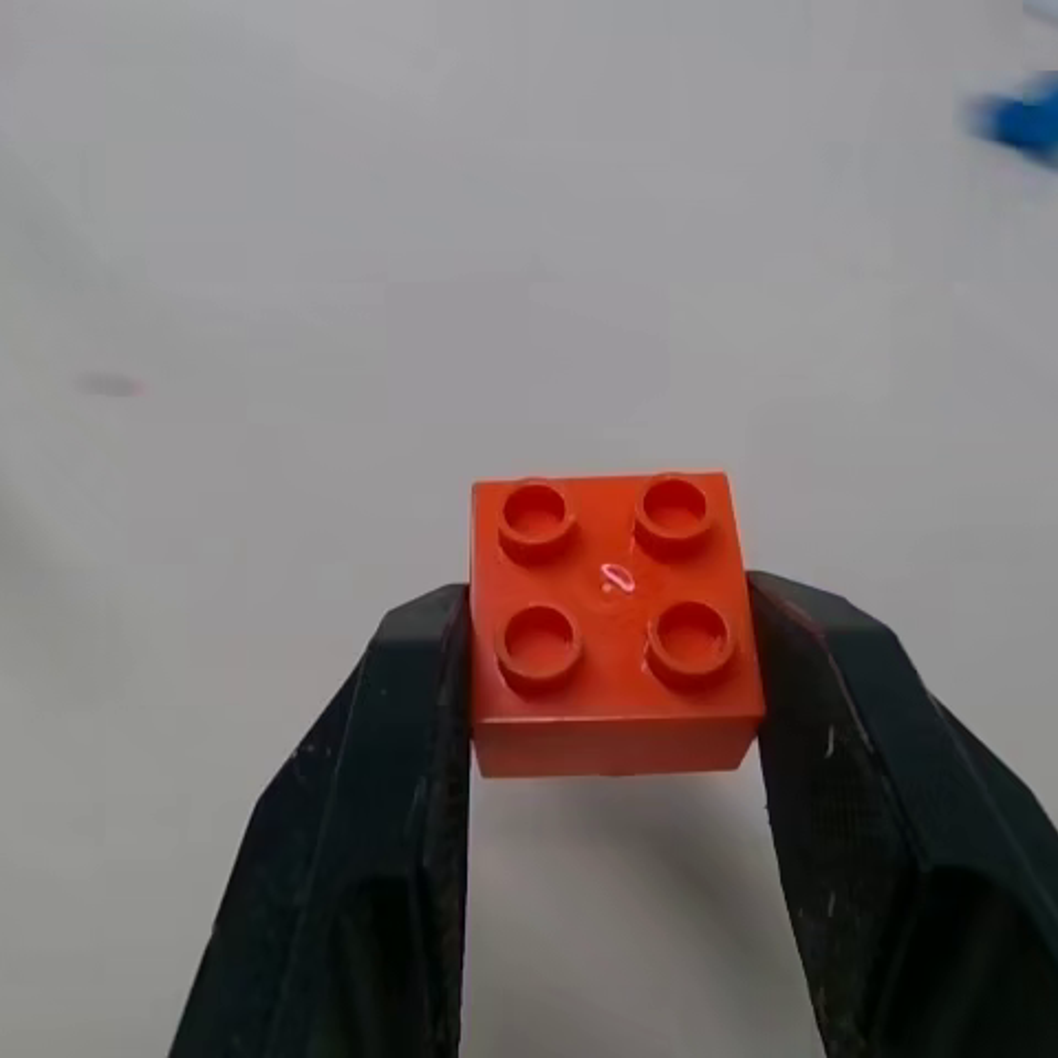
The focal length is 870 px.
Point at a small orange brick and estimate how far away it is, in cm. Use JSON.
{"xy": [611, 627], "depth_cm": 8.9}
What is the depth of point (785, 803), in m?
0.081
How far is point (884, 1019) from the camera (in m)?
0.065
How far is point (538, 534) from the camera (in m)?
0.092
